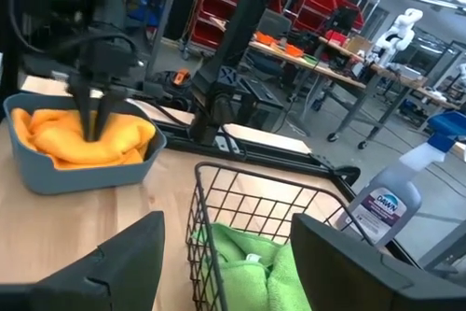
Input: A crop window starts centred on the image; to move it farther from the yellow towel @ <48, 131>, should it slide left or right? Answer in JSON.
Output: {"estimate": "right"}
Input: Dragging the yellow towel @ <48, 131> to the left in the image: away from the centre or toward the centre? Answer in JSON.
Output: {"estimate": "away from the centre"}
